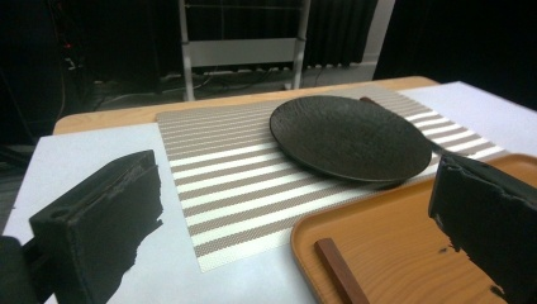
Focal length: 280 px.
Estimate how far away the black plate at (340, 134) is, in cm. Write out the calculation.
Actual size ~ 20.1 cm
Opposite edges: (270, 123), (430, 155)
Size in pixels = sqrt((430 - 270)**2 + (155 - 123)**2) = 163 px
Distance from the camera = focal length * actual size / size in pixels = 280 * 20.1 / 163 = 34.5 cm
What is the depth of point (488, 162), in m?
0.350
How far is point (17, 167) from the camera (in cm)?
118.6
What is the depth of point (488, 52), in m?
1.014
